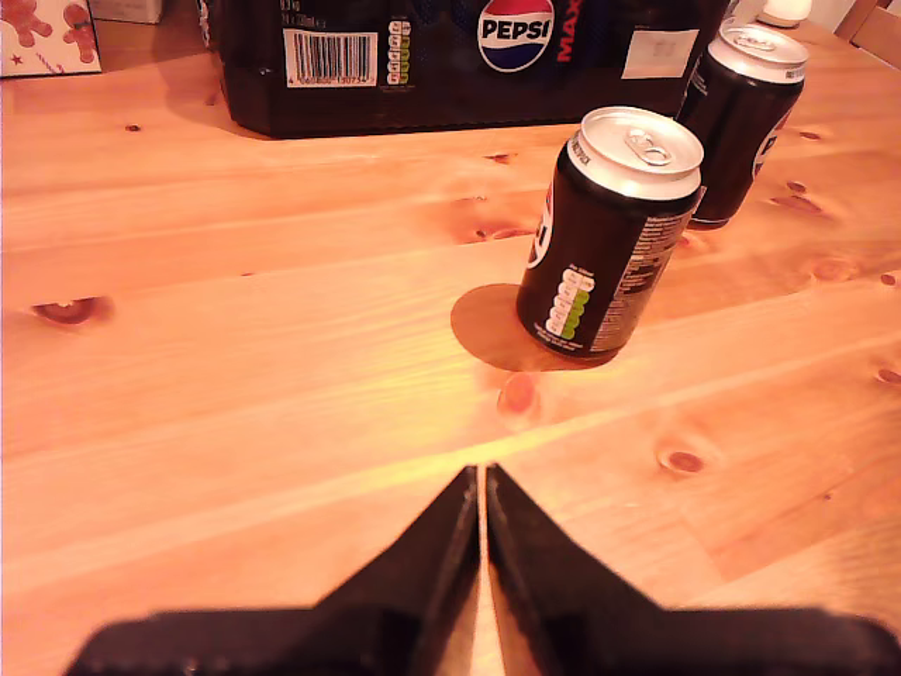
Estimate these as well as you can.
Would the wide black shrink-wrapped Pepsi multipack have to move leftward in the picture to reach its centre?
Answer: No.
If you counted objects on each side of the photo's vertical midline, which side's count, right or left, would leave out the wide black shrink-wrapped Pepsi multipack?
Answer: Right.
